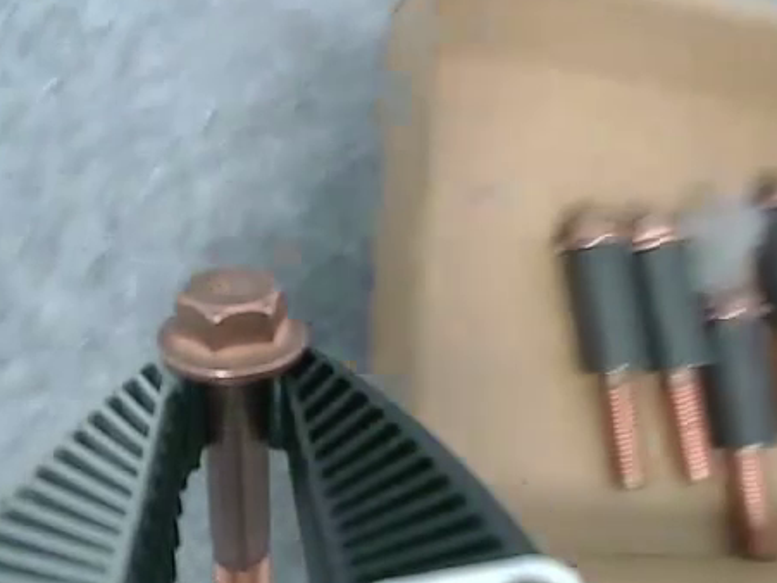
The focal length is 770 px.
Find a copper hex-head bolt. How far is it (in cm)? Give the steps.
Location: (595, 245)
Opposite edges: (589, 210), (635, 487)
Span in the image = √((635 − 589)² + (487 − 210)²) = 281 px
Physical span ≈ 7.5 cm
Distance = focal length × physical span / span in the image = 770 × 7.5 / 281 = 20.6 cm
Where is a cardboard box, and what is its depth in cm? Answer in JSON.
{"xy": [555, 81], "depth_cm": 23.4}
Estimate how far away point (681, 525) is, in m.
0.210
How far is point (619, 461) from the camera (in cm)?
20.9
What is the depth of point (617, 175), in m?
0.232
